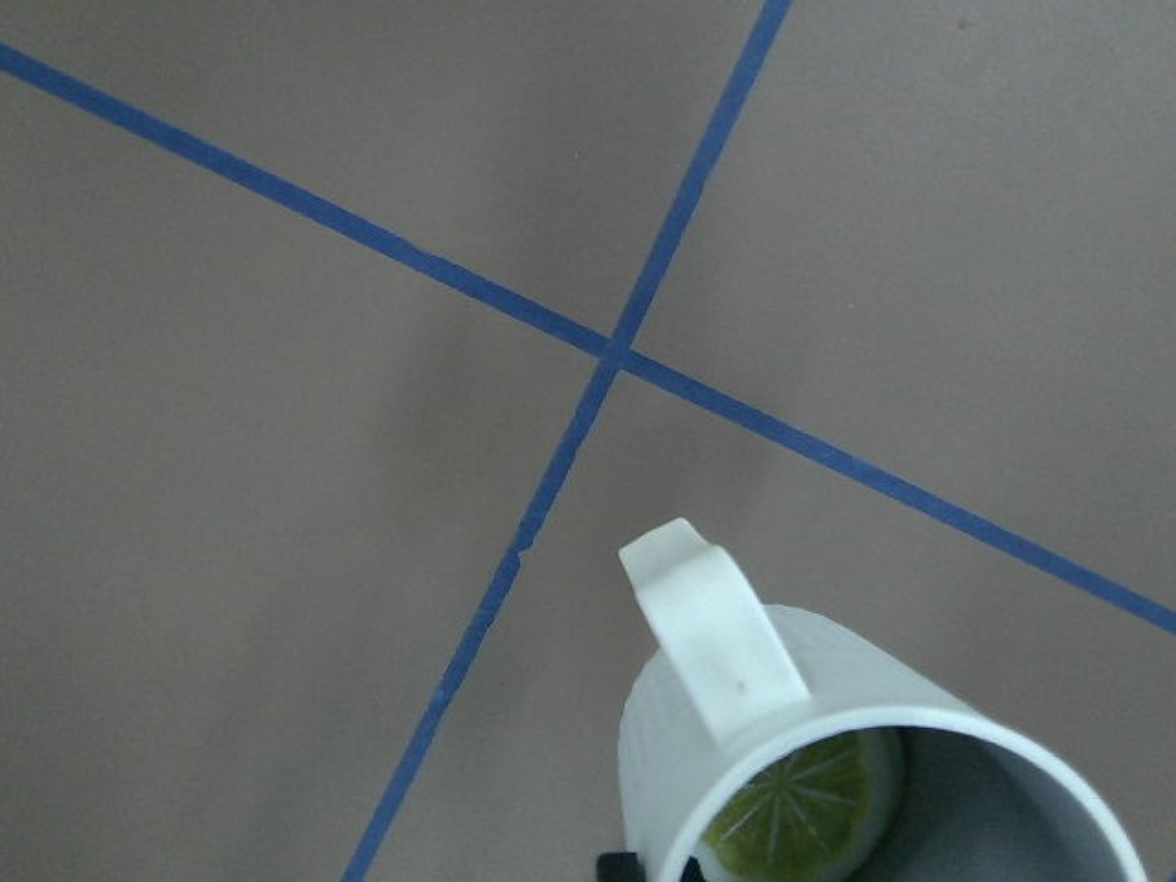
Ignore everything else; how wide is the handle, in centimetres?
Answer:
1.8
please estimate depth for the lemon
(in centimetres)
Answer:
20.2
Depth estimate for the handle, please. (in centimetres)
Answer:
14.7
